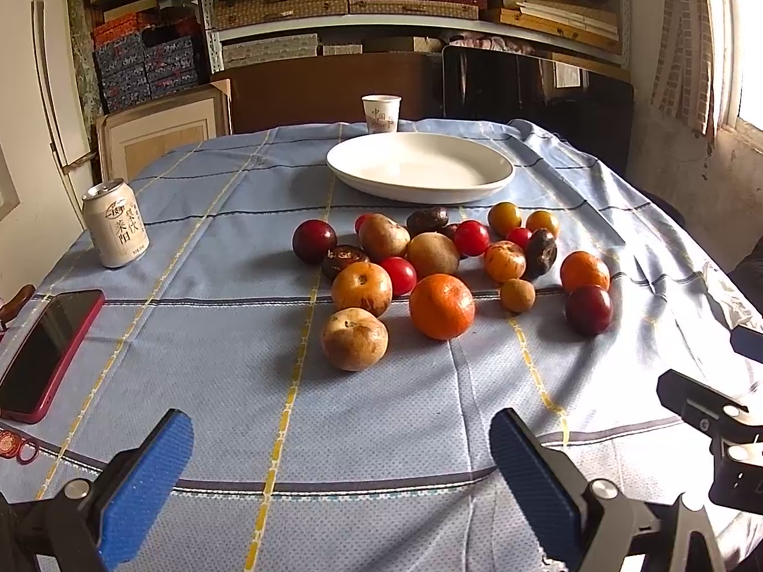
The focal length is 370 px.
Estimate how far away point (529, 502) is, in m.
0.08
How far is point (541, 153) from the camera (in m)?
0.58
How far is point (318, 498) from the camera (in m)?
0.16
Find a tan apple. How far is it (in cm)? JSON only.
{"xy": [353, 334], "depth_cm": 21.9}
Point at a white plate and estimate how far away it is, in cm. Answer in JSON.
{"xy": [420, 168], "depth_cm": 49.8}
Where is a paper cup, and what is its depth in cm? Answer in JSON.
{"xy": [380, 106], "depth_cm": 58.7}
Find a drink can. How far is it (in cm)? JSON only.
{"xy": [109, 208], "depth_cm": 31.6}
